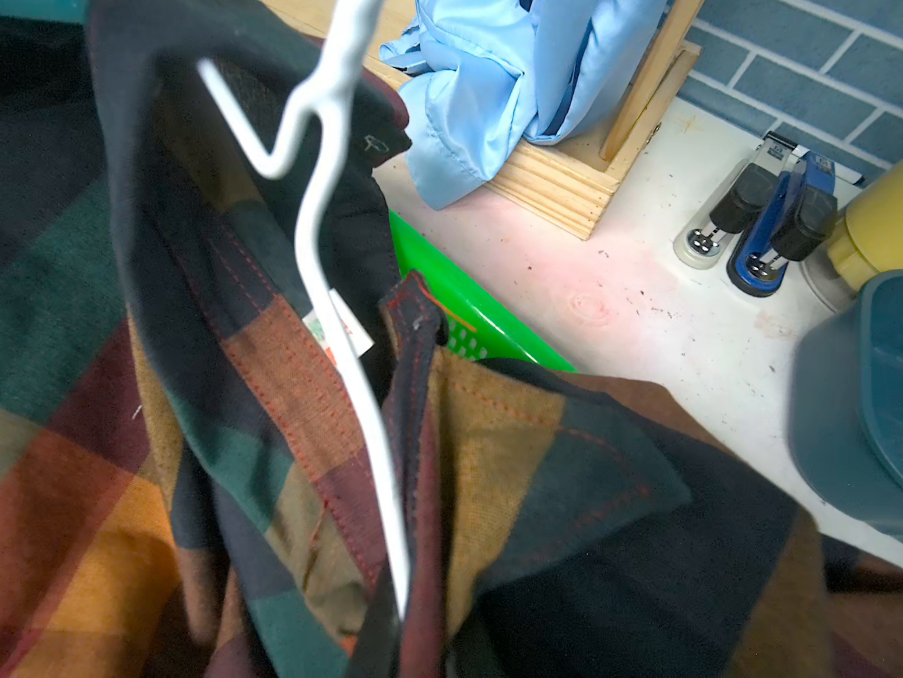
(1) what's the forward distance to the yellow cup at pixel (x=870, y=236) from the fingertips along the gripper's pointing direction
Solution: 9.2 inches
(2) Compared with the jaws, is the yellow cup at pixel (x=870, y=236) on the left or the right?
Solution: right
